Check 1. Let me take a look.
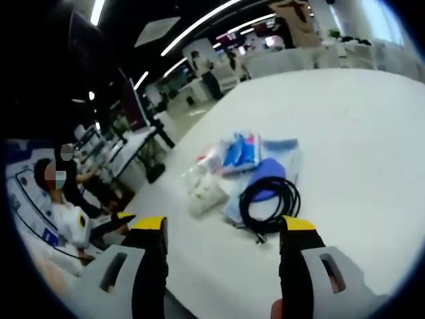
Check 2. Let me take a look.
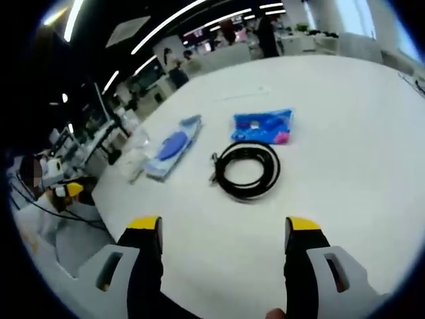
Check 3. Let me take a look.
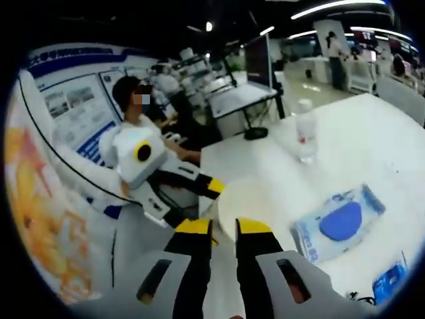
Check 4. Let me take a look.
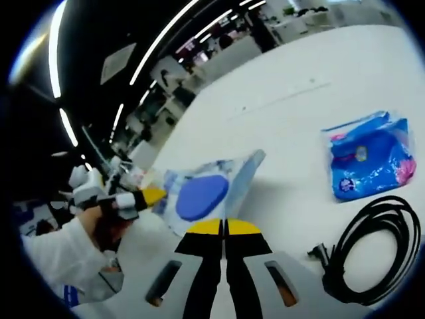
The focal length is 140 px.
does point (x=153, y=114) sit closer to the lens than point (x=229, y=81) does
no

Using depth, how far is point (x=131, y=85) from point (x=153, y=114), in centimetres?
140.2 cm

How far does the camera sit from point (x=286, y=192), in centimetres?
15.9 cm

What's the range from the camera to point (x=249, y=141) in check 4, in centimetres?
26.8 cm

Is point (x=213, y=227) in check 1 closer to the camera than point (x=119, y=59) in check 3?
yes

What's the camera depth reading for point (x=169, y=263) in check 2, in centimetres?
16.8 cm

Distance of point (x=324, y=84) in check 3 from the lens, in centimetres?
278.8 cm

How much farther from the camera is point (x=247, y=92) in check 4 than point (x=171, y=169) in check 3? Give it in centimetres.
22.3 cm

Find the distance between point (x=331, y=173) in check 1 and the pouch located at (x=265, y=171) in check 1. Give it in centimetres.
14.4 cm

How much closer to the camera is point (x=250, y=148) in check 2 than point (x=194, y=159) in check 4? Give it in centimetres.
12.0 cm

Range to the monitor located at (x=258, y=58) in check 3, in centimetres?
48.7 cm

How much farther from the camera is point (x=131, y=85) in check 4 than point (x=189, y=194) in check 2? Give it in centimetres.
342.6 cm

